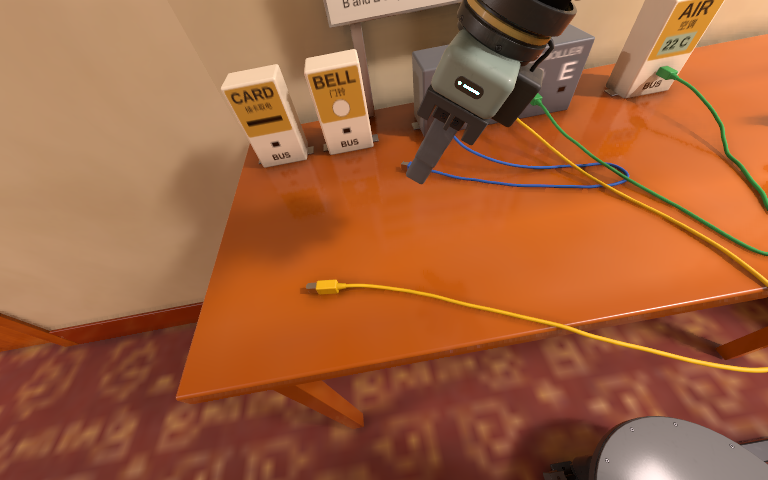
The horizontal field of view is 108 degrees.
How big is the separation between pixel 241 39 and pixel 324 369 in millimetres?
590

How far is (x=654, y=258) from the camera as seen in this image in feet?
1.09

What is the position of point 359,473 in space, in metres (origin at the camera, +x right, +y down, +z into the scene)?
(-0.075, 0.717, 0.870)

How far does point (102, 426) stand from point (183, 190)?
1.01m

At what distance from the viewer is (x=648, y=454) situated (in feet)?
2.10

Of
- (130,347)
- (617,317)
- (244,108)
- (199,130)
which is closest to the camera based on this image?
(617,317)

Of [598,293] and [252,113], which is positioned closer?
[598,293]

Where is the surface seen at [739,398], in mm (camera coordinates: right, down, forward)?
(1090, 486, 869)

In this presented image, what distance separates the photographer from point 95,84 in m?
0.55

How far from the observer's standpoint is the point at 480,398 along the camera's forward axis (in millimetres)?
953

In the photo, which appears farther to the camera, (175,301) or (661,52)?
(175,301)

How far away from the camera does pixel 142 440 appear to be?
100.1 cm

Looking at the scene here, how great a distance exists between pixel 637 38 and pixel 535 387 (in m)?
0.97

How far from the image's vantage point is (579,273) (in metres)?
0.33

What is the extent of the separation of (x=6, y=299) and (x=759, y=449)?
7.776 ft

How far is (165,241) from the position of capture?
0.89m

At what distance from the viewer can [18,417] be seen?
1104 mm

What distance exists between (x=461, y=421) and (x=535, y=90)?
3.319 feet

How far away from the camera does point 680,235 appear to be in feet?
1.14

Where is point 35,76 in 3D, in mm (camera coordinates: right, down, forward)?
(-643, -302, 523)

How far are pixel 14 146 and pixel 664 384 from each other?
1.85 m

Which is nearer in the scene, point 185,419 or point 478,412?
point 478,412

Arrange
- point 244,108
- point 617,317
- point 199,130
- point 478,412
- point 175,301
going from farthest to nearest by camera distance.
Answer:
point 175,301
point 478,412
point 199,130
point 244,108
point 617,317
